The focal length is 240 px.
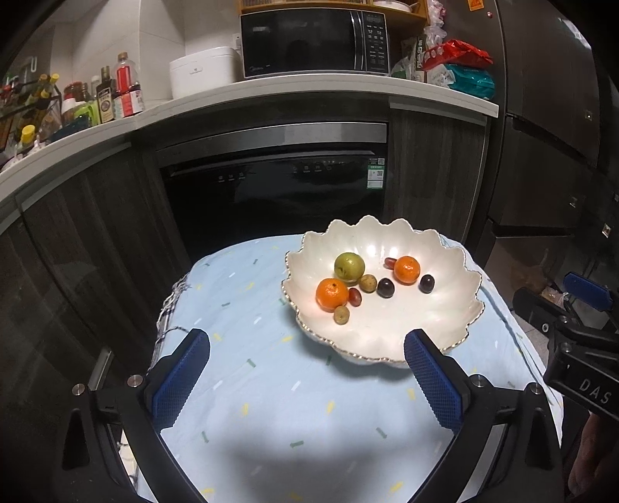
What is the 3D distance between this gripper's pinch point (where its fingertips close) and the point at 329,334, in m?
0.17

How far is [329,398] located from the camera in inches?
9.36

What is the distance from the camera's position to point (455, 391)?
0.06 m

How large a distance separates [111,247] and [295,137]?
18.85 inches

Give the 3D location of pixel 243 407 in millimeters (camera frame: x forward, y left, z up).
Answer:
(230, 72, -165)

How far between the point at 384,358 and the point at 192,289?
12.88 inches

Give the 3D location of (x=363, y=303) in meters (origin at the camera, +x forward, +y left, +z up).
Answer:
(0.339, -0.084, -0.061)

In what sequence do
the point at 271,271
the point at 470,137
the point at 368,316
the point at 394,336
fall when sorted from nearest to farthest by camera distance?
the point at 394,336
the point at 368,316
the point at 271,271
the point at 470,137

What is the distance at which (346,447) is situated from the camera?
189mm

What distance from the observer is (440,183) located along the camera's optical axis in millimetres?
568

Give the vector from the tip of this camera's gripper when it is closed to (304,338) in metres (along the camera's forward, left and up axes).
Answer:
(0.176, 0.002, -0.066)

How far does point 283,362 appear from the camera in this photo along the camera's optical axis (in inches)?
10.96

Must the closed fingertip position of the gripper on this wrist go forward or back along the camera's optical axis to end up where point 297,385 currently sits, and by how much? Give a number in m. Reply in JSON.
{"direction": "forward", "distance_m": 0.123}

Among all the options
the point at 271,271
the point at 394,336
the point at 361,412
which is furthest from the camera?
the point at 271,271

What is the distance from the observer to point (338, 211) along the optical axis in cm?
62.3

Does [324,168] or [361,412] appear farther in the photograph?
[324,168]

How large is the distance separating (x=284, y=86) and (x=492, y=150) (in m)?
0.58

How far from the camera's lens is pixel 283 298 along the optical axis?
0.37m

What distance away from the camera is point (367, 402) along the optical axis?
229 mm

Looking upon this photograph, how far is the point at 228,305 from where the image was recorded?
357 mm

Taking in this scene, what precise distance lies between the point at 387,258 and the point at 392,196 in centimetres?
28.4

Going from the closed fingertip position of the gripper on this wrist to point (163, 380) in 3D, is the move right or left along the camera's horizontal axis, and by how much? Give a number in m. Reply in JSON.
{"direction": "left", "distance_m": 0.050}

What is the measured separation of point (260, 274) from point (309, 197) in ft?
0.90

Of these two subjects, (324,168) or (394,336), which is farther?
(324,168)

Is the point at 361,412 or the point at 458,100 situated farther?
the point at 458,100

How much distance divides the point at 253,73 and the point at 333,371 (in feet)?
2.46

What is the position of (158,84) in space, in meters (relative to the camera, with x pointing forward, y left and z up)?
(0.512, 0.493, 0.592)
